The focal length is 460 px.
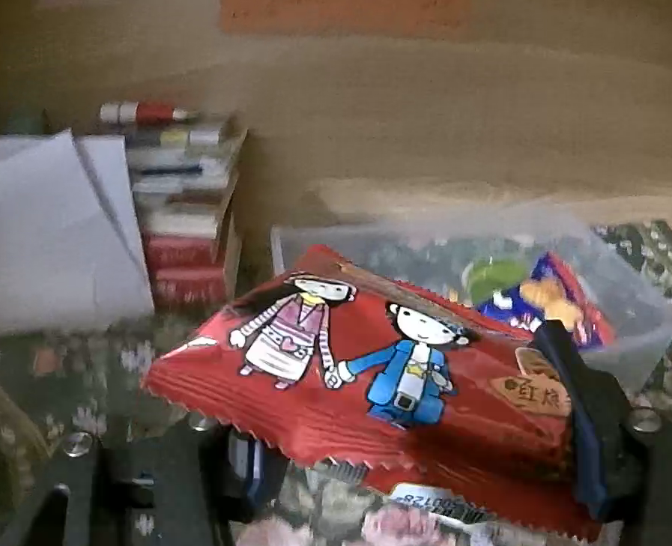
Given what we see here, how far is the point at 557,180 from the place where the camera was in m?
0.433

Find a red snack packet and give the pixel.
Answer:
(368,374)

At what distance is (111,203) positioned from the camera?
285mm

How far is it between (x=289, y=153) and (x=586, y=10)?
0.306 m

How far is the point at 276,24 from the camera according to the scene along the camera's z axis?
1.083ft

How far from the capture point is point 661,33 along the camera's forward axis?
33.1cm

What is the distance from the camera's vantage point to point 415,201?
17.27 inches

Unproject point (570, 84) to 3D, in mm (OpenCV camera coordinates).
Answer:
(218, -177, 368)

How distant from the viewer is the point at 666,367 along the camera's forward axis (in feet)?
0.977

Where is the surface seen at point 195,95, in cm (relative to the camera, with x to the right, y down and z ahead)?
(-12.5, -14.5, 36.1)

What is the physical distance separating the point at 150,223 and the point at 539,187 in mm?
369

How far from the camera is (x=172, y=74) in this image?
1.141 ft

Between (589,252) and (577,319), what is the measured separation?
0.330 ft

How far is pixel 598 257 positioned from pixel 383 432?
1.068 feet

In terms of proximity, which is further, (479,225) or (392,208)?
(392,208)

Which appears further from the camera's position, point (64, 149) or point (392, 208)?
point (392, 208)

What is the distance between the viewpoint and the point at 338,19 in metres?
0.331

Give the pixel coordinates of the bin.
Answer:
[645,321]

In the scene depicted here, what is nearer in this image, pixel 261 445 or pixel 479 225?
pixel 261 445
